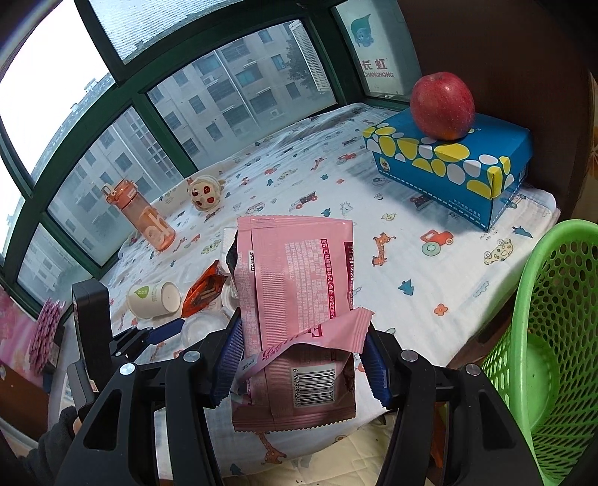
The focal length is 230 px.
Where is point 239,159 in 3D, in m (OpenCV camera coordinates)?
(-0.192, -0.313, 0.690)

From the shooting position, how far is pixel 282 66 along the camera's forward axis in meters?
0.576

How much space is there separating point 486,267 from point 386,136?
0.211 m

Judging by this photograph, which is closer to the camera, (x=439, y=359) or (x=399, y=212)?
(x=439, y=359)

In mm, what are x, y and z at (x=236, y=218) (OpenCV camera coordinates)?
(-129, -76, 463)

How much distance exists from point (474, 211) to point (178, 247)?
0.575 m

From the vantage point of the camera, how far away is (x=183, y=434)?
41mm

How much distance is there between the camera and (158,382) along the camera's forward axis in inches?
2.50

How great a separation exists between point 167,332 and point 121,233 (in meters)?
0.735

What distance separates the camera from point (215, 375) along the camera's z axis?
70 millimetres

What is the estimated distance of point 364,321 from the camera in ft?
0.312

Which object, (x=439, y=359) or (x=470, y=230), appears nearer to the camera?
(x=439, y=359)

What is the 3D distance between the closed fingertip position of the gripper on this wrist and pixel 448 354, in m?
0.139

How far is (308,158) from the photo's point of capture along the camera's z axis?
1.684 feet

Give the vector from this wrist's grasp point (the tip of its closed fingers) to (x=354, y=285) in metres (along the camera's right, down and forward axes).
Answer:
(0.061, -0.003, 0.121)

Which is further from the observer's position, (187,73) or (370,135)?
(187,73)

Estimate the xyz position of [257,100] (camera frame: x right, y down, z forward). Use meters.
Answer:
(-0.136, -0.509, 0.629)

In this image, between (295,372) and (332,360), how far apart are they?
0.78 inches

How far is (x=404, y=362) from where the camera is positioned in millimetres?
71

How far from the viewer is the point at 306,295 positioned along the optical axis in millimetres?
103

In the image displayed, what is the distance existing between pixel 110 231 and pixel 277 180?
726mm

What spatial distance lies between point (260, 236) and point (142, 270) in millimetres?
586

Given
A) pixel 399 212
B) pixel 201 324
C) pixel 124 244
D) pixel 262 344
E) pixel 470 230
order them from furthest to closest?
pixel 124 244, pixel 399 212, pixel 201 324, pixel 470 230, pixel 262 344

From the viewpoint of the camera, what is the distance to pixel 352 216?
1.065 feet

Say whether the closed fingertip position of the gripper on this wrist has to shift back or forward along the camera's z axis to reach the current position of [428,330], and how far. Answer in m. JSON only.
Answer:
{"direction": "forward", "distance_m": 0.047}

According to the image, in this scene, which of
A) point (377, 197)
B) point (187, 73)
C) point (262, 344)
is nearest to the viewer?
point (262, 344)

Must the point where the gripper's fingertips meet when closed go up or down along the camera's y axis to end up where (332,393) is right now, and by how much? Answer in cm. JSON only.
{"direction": "down", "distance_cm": 4.0}
